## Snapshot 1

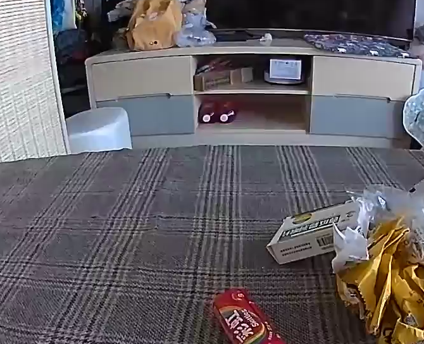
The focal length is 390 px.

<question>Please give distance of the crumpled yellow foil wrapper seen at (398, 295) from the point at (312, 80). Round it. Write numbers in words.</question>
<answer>One hundred forty-five centimetres.</answer>
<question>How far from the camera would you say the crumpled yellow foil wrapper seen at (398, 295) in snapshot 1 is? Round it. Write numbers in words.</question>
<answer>Twenty-six centimetres.</answer>
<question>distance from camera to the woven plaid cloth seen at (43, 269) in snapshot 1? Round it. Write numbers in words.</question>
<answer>Forty-one centimetres.</answer>
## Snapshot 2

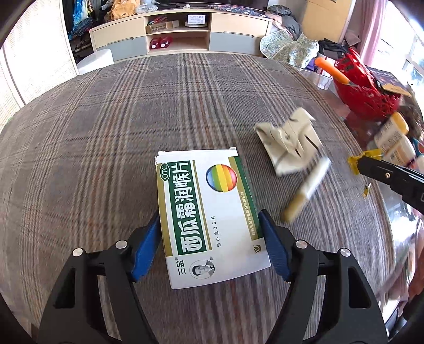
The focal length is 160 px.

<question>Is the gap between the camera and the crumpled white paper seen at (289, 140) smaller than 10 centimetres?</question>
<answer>Nope.</answer>
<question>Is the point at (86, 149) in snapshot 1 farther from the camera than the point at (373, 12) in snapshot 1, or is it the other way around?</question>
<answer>The point at (373, 12) in snapshot 1.</answer>
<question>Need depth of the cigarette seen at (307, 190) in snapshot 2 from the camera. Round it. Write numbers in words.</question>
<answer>Fourteen centimetres.</answer>
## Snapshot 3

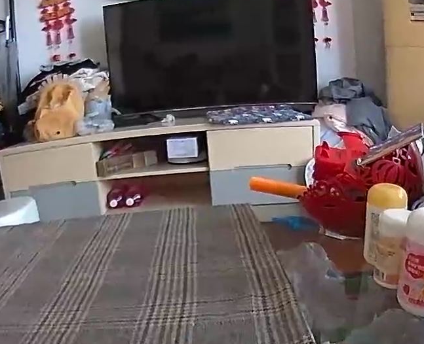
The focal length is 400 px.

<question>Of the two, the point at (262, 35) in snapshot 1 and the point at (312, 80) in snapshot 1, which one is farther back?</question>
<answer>The point at (262, 35) in snapshot 1.</answer>
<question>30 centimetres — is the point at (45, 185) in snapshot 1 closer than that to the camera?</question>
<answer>Nope.</answer>
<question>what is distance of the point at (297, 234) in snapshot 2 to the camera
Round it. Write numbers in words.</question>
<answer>Thirteen centimetres.</answer>
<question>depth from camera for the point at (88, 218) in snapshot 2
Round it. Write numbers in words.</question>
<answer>Twelve centimetres.</answer>
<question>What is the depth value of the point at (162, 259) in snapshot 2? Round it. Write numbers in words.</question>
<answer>Eleven centimetres.</answer>
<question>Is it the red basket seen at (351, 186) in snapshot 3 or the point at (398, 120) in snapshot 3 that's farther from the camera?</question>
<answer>The point at (398, 120) in snapshot 3.</answer>
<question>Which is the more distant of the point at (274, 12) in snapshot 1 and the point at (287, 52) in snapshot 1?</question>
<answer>The point at (274, 12) in snapshot 1.</answer>
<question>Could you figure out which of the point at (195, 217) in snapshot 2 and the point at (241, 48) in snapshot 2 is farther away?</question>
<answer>The point at (241, 48) in snapshot 2.</answer>
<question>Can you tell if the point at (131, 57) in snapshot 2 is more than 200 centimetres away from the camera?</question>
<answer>Nope.</answer>
